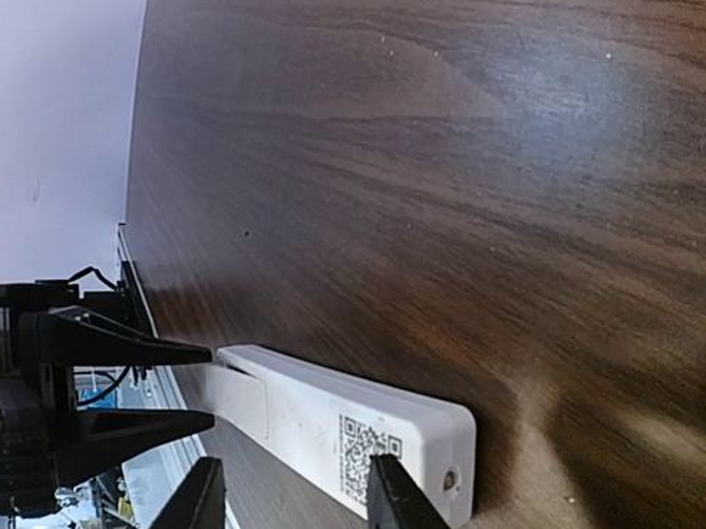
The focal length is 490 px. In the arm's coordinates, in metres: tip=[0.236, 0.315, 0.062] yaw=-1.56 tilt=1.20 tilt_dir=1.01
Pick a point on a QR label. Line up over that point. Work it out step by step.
QR label: pixel (359, 440)
Going straight down, the gripper lands at: (408, 452)
Offset right in the picture ≈ -0.019 m
Offset up in the picture ≈ -0.002 m
Picture right, in the arm's axes = (cos(yaw), sin(yaw)) = (cos(-1.56), sin(-1.56)) = (0.011, -1.000)
Picture up, in the arm's axes = (-sin(yaw), cos(yaw)) = (1.000, 0.011)
Move = offset right × picture right + offset up × picture up = -0.019 × (0.011, -1.000) + (-0.002) × (1.000, 0.011) = (-0.002, 0.019) m
Target = tip + move = (0.236, 0.315) + (-0.002, 0.019) = (0.234, 0.334) m
Length of the move = √((-0.002)² + 0.019²) = 0.019 m
Lined up to begin with (within 0.02 m)? 0.019 < 0.02, so yes
